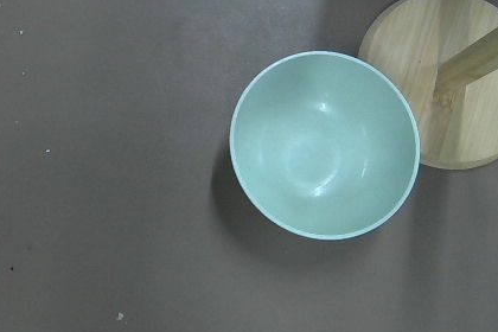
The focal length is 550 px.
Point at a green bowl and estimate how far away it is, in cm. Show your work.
Location: (325, 135)
Edge pixels: (230, 145), (419, 145)
Size in pixels = 419 - 230 = 189 px
Real size ≈ 13.4 cm
Distance from the camera = focal length * real size / size in pixels = 550 * 13.4 / 189 = 39.0 cm
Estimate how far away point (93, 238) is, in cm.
42.2
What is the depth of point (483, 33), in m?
0.456
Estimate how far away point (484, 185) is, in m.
0.443
